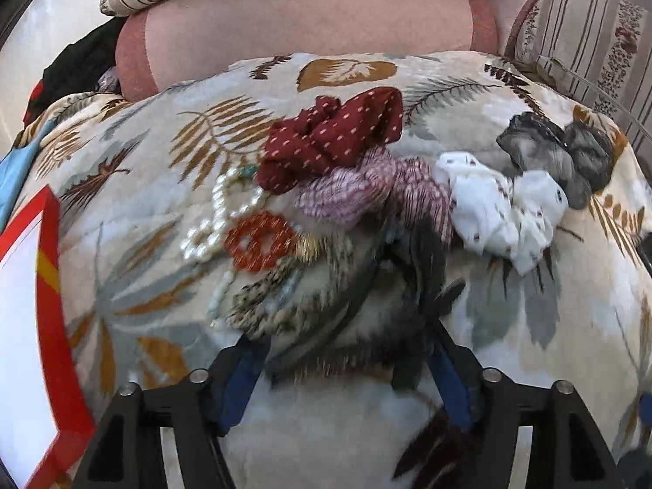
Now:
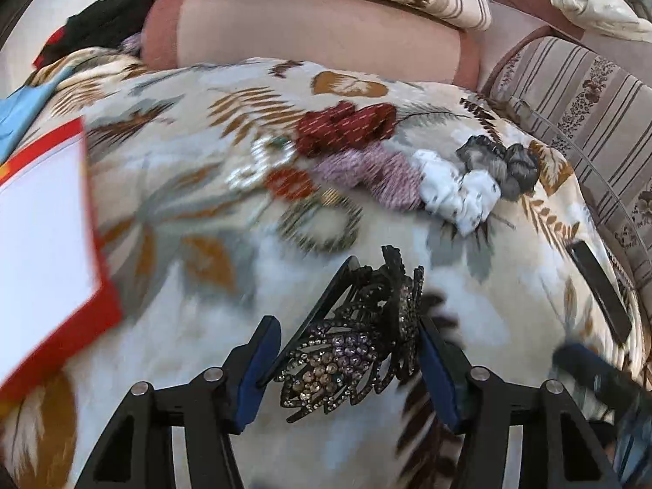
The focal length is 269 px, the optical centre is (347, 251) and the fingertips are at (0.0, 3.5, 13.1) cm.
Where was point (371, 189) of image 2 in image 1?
[382, 224]
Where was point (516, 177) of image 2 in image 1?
[586, 173]
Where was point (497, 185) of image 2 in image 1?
[562, 190]
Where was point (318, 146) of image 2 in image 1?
[290, 171]
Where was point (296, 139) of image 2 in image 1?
[258, 170]
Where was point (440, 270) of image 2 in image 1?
[490, 347]
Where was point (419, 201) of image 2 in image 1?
[453, 234]
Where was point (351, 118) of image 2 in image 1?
[331, 121]
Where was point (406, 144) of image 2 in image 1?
[429, 138]
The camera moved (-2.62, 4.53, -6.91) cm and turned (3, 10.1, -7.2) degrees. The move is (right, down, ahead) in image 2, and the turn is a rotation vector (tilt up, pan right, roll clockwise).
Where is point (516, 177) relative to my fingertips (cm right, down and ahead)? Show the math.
Match in image 1: (586, 173)
Lens distortion: too large to triangulate
Estimated depth: about 21.0 cm
Right of the camera: about 16.0 cm
Down from the camera: about -7.0 cm
Offset = (right, down, depth) - fingertips = (16.0, -7.0, 21.0) - (0.0, 3.5, 13.1) = (16.0, -10.5, 7.9) cm
If I closed now, would that point be between the fingertips? no
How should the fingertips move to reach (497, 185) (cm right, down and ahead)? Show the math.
Match in image 1: (562, 190)
Lens distortion: too large to triangulate
Estimated depth: about 21.4 cm
Right of the camera: about 13.8 cm
Down from the camera: about -6.1 cm
Offset = (right, down, depth) - fingertips = (13.8, -6.1, 21.4) - (0.0, 3.5, 13.1) = (13.8, -9.6, 8.3) cm
If I closed now, would that point be between the fingertips? no
